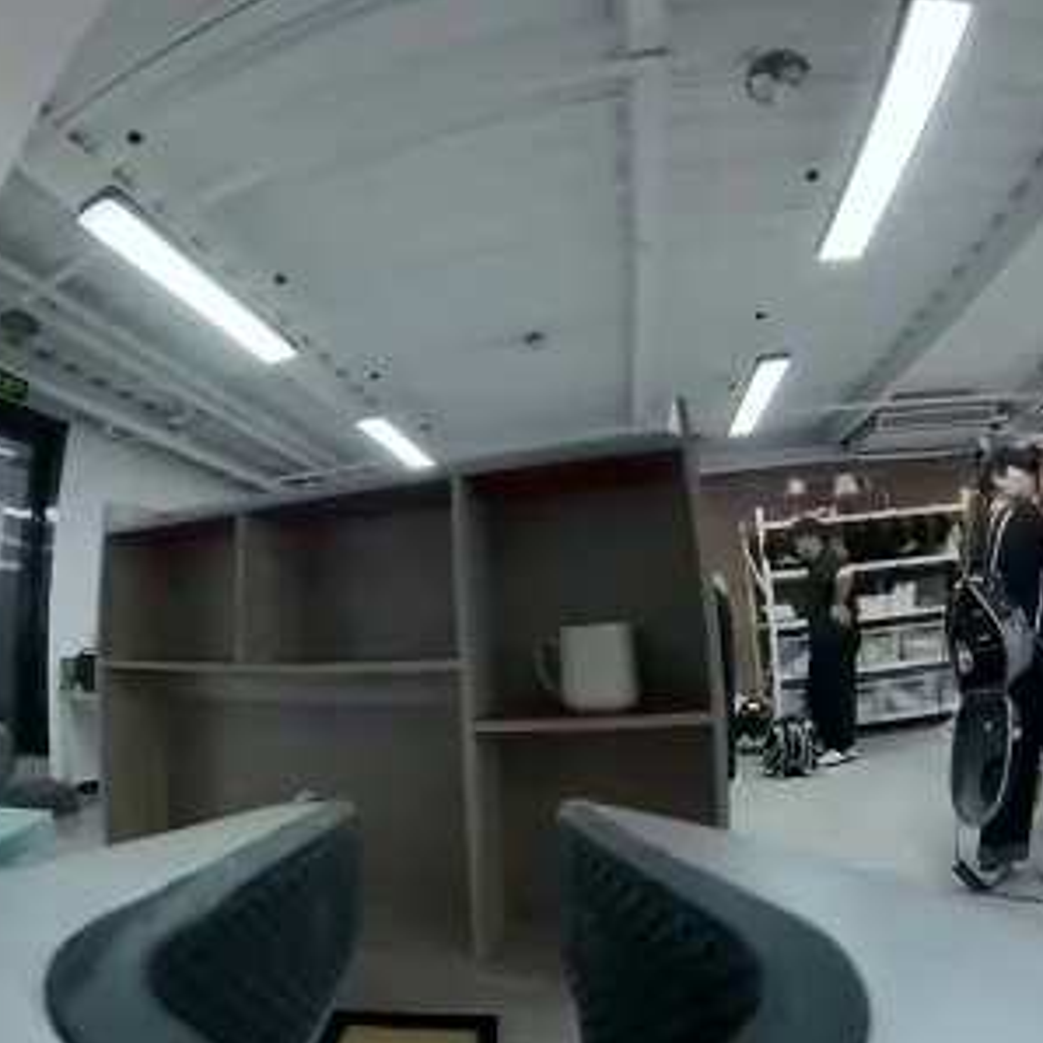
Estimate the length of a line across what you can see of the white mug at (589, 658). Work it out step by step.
Actual span ≈ 9.2 cm
Opposite edges: (589, 624), (589, 712)
Span in the image = 712 − 624 = 88 px
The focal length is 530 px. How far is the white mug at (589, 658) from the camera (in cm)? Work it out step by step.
Distance = focal length × actual span ÷ span in the image = 530 × 9.2 ÷ 88 = 55.4 cm
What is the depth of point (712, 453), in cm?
432.3
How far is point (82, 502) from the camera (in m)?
3.307
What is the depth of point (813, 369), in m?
3.364
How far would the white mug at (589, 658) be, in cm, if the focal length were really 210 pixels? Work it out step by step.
Distance = focal length × actual span ÷ span in the image = 210 × 9.2 ÷ 88 = 22.0 cm
